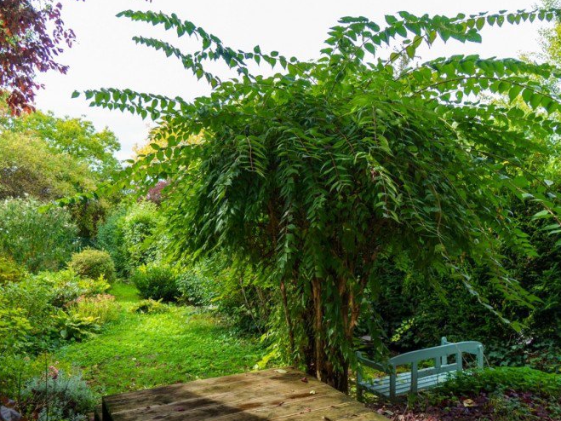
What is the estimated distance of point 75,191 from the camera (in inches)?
754

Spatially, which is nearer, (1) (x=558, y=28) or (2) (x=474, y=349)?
(2) (x=474, y=349)

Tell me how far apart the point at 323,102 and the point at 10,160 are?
16.9 metres

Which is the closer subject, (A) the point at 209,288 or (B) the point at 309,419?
(B) the point at 309,419

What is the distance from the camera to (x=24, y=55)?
5462 mm

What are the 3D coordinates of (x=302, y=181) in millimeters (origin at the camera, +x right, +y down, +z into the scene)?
(126, -166, 2698)

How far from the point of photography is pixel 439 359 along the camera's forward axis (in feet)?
15.3

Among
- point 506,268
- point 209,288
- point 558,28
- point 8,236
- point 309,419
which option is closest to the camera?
point 309,419

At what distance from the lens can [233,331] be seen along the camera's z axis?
7622 mm

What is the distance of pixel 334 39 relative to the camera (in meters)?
2.86

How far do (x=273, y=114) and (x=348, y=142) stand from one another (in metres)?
0.58

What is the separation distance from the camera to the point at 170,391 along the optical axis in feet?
10.2

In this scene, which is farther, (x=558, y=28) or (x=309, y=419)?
(x=558, y=28)

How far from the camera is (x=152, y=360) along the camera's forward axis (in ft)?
20.5

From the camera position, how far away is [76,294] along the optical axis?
355 inches

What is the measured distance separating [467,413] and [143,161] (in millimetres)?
3331

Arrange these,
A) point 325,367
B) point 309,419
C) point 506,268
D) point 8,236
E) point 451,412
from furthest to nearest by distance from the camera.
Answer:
point 8,236
point 506,268
point 451,412
point 325,367
point 309,419

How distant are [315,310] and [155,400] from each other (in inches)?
49.8

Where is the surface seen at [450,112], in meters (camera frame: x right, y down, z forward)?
(1.08, -0.62, 3.01)

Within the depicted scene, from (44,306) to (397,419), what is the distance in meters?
5.20

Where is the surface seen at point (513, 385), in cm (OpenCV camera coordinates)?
(216, 163, 433)

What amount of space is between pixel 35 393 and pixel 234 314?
186 inches

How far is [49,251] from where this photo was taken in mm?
12173
